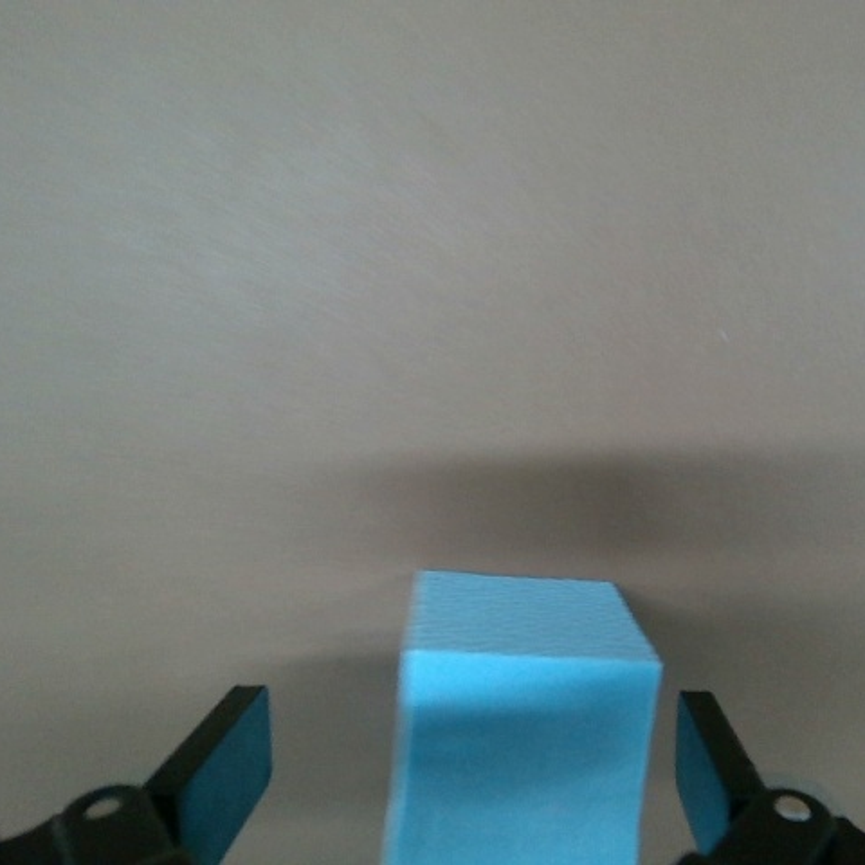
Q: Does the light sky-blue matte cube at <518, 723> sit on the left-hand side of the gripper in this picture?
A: No.
